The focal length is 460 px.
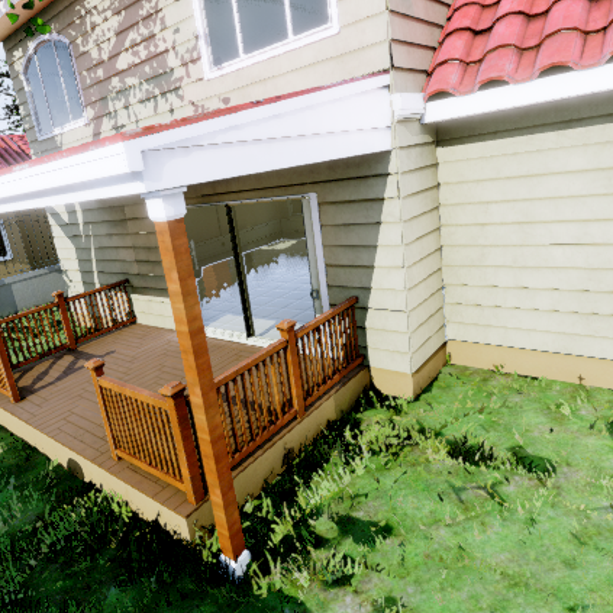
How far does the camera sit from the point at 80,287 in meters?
9.50

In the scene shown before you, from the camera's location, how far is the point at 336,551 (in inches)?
144

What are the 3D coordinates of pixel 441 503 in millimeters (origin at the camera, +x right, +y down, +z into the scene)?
(1071, 1620, 4072)

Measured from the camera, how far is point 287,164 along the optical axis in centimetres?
346

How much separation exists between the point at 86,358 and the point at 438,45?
651cm

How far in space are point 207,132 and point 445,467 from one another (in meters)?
3.58

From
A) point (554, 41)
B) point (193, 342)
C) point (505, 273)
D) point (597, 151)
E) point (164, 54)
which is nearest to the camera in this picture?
point (193, 342)

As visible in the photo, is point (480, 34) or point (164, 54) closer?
point (480, 34)

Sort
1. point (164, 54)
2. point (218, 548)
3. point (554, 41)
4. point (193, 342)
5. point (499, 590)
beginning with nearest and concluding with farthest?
point (193, 342), point (499, 590), point (218, 548), point (554, 41), point (164, 54)

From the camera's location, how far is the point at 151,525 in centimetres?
400

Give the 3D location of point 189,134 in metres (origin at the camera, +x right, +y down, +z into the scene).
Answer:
(-0.70, -1.02, 2.63)

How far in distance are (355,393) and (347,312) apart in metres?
0.99

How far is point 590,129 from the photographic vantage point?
15.9 feet

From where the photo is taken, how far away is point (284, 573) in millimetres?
3363

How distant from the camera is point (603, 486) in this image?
416cm

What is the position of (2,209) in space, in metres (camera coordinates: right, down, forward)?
(-2.59, -0.82, 3.60)

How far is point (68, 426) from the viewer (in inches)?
199

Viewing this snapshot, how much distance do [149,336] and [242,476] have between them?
4323 millimetres

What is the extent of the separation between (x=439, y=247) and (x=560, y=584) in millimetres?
3619

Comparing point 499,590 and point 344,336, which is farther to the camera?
point 344,336

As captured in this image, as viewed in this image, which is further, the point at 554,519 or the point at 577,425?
the point at 577,425

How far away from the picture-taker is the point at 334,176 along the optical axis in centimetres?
528

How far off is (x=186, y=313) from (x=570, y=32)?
4.31 m
